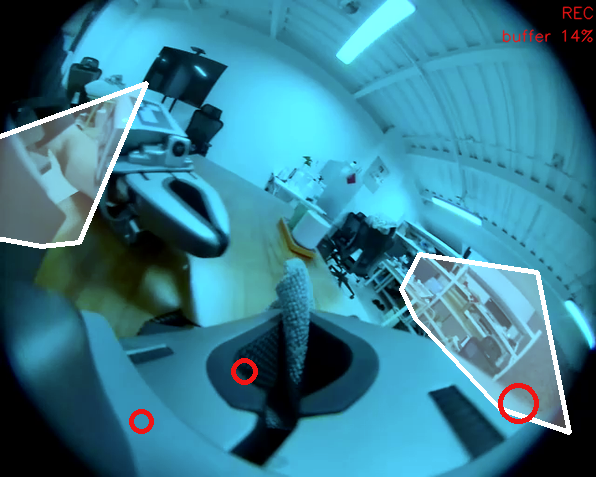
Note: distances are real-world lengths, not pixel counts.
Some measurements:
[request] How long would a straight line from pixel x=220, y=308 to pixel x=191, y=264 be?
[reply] 77 mm
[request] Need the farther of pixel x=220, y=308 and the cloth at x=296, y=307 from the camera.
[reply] Pixel x=220, y=308
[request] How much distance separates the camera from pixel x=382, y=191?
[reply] 2620 mm
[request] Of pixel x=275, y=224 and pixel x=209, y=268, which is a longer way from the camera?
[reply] Pixel x=275, y=224
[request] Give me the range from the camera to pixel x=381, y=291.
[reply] 2802 mm
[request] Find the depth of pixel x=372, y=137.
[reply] 2091 mm
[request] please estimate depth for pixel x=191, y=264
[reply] 170 mm
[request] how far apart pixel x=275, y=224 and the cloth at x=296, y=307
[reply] 407 mm
